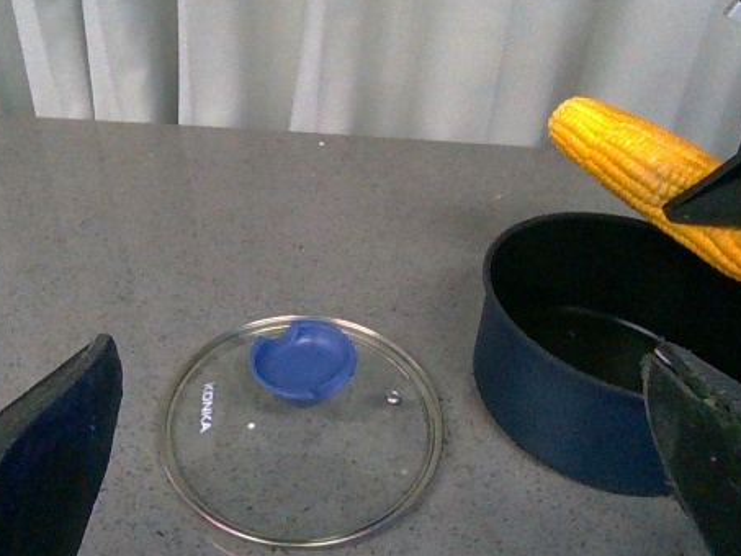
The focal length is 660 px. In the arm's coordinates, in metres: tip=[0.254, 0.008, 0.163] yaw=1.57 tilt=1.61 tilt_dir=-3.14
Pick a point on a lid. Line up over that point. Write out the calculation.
Lid: at (300, 453)
Spot straight below the gripper: below the image
Gap right in the image ≈ -0.011 m
Gap up in the image ≈ 0.188 m
Image right, in the arm's axes = (cos(yaw), sin(yaw)) = (cos(1.57), sin(1.57)) = (0.001, 1.000)
Image up, in the arm's axes = (-sin(yaw), cos(yaw)) = (-1.000, 0.001)
Move = gap right · image right + gap up · image up = -0.011 · (0.001, 1.000) + 0.188 · (-1.000, 0.001) = (-0.188, -0.011) m
Target = tip + move = (0.254, 0.008) + (-0.188, -0.011) = (0.066, -0.003) m
Distance to move = √((-0.188)² + (-0.011)²) = 0.188 m
Lined up to begin with (within 0.02 m)? 0.188 ≥ 0.02, so no
